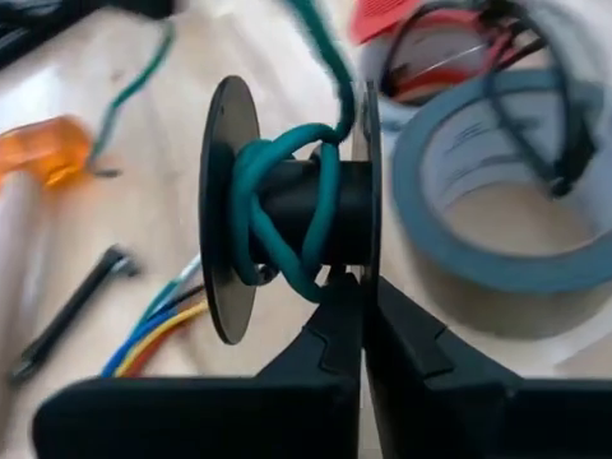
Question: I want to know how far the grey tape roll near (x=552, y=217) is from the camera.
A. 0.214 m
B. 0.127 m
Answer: A. 0.214 m

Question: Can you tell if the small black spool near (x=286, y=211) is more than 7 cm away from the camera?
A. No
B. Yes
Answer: B. Yes

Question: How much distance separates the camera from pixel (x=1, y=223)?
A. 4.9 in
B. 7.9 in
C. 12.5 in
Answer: C. 12.5 in

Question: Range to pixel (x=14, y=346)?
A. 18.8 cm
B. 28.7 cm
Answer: B. 28.7 cm

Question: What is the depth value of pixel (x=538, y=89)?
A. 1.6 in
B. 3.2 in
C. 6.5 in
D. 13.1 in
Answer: C. 6.5 in

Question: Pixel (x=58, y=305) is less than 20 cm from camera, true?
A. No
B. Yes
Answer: A. No

